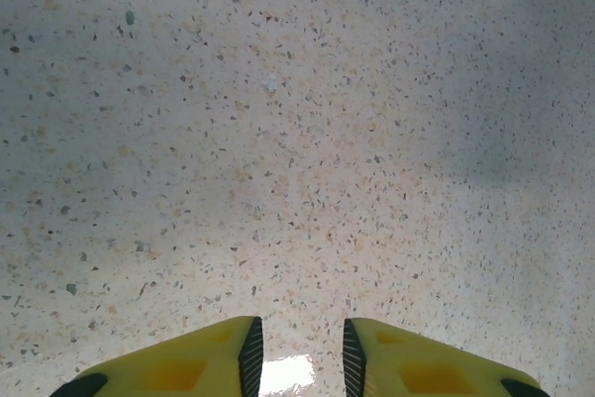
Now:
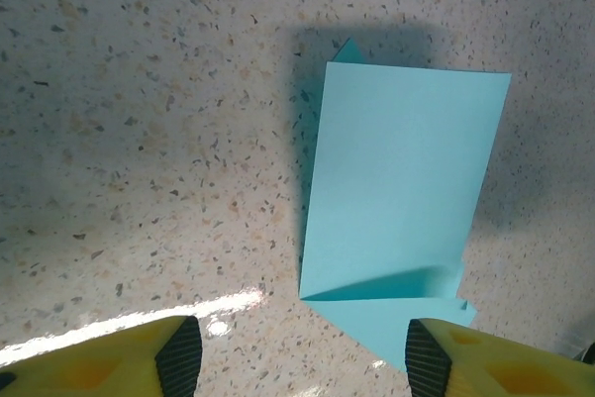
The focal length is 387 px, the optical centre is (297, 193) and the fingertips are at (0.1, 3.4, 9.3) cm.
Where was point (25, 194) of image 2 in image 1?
[207, 218]
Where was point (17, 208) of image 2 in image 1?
[202, 226]
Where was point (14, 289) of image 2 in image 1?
[195, 281]
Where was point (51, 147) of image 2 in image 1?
[224, 188]
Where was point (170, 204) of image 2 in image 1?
[288, 231]
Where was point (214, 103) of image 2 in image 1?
[317, 163]
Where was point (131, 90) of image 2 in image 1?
[269, 154]
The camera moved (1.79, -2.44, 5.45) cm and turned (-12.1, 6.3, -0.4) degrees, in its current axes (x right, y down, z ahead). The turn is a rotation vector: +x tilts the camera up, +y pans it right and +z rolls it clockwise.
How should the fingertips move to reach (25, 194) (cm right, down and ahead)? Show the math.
Match in image 1: (207, 218)
Lens distortion: small
Without the rotation = (207, 218) rotated by (12.1, -6.3, 0.4) degrees = (160, 134)
Shift in x = 160 - 25 = 135 px
Pixels from centre = 160 - 297 = -137 px
Depth = (focal length * move right - pixels from centre * move ahead) / shift = (387 * 1.79 - (-137) * 5.45) / 135 = (692.73 - (-746.65)) / 135 = 1439.38 / 135 = 10.7 cm
Right of the camera: about -7.7 cm
Down from the camera: about 0.0 cm
Offset = (right, down, depth) - fingertips = (-7.7, 0.0, 10.7) - (0.1, 3.4, 9.3) = (-7.8, -3.4, 1.4) cm
Is that point where the fingertips would close? no
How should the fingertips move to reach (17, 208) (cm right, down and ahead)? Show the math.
Match in image 1: (202, 226)
Lens distortion: small
Without the rotation = (202, 226) rotated by (12.1, -6.3, 0.4) degrees = (155, 143)
Shift in x = 155 - 17 = 138 px
Pixels from centre = 155 - 297 = -142 px
Depth = (focal length * move right - pixels from centre * move ahead) / shift = (387 * 1.79 - (-142) * 5.45) / 138 = (692.73 - (-773.9)) / 138 = 1466.63 / 138 = 10.6 cm
Right of the camera: about -7.8 cm
Down from the camera: about 0.4 cm
Offset = (right, down, depth) - fingertips = (-7.8, 0.4, 10.6) - (0.1, 3.4, 9.3) = (-7.9, -3.0, 1.3) cm
Is that point where the fingertips would close? no
